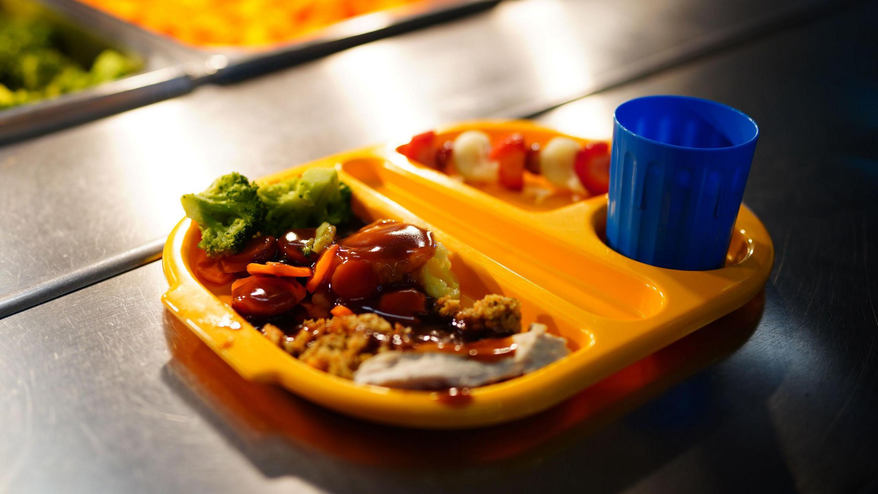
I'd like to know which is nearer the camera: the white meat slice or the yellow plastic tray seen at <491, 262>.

white meat slice

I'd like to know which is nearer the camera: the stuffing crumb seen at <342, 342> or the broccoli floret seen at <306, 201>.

stuffing crumb

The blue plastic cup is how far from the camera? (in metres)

0.519

